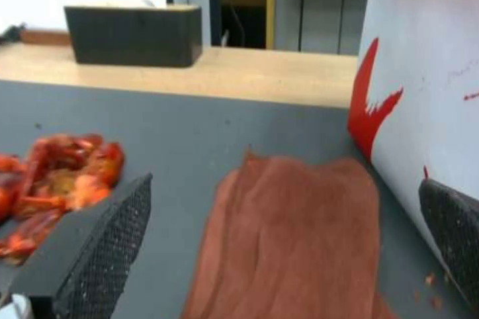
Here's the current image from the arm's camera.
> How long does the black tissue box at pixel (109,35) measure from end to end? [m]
0.241 m
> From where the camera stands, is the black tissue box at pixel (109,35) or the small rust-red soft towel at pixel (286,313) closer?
the small rust-red soft towel
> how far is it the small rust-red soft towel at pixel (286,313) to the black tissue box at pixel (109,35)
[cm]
55.6 cm
